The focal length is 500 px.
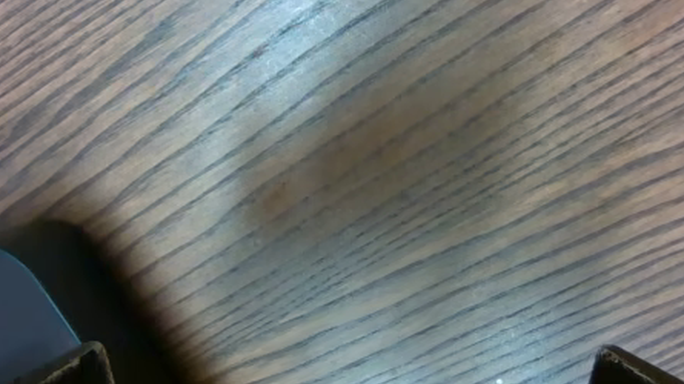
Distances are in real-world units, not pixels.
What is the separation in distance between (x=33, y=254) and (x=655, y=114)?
0.217 meters

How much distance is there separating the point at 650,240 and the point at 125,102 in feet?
0.660

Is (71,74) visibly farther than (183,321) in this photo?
No

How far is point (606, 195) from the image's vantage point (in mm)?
182

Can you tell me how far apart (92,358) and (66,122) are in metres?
0.121

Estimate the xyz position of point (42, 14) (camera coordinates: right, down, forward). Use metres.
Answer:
(-0.104, -0.062, 0.173)

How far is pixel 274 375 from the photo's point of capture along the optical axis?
8.09 inches

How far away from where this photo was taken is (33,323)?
20.1 cm

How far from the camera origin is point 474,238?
0.188 meters

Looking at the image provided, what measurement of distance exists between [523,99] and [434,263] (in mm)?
69

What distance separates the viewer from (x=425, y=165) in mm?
182

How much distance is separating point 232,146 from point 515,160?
103mm

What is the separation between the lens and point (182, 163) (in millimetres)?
185

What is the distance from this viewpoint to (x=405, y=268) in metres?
0.192

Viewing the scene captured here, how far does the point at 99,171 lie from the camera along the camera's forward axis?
0.186 metres

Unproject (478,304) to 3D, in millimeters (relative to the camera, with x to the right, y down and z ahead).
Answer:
(54, 44, 194)

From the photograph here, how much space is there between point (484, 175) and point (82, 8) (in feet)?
0.505

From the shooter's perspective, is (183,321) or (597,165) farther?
(183,321)

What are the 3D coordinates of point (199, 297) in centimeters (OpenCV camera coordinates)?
(-5.6, 4.2, 19.8)

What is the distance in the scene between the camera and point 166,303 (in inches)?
7.83

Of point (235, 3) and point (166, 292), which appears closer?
point (235, 3)
